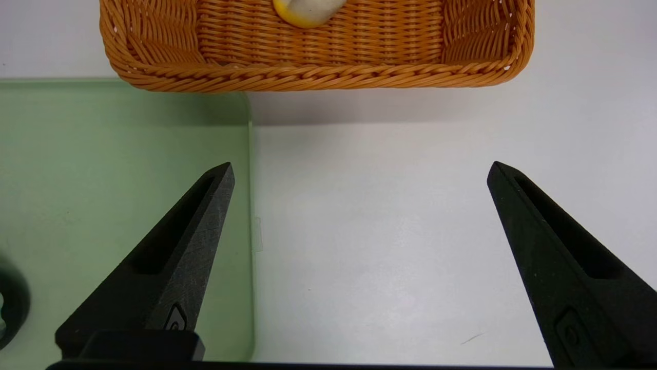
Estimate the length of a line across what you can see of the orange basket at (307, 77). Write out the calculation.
True size ~ 29.0 cm
Edges: (104, 46), (533, 46)
Size in the image = 533 - 104 = 429 px
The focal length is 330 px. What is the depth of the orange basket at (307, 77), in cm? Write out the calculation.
Distance = focal length * true size / size in the image = 330 * 29.0 / 429 = 22.3 cm
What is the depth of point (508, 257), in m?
0.317
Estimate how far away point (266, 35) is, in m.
0.294
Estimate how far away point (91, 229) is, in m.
0.298
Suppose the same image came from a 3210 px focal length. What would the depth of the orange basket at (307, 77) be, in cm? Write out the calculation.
Distance = focal length * true size / size in the image = 3210 * 29.0 / 429 = 217.0 cm
